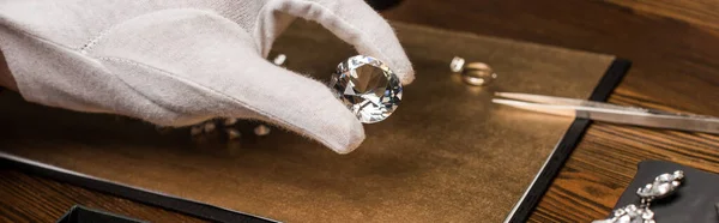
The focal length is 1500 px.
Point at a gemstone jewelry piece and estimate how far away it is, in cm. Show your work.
Pixel: (367, 88)
Edge pixels: (338, 65), (393, 109)
Size in pixels = √((393 - 338)² + (109 - 65)²) = 70 px
True size ≈ 3.8 cm
Depth = focal length × true size / size in pixels = 1500 × 3.8 / 70 = 81.4 cm
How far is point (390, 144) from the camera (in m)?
0.901
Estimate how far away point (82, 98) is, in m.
0.835
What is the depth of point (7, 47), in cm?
83.7
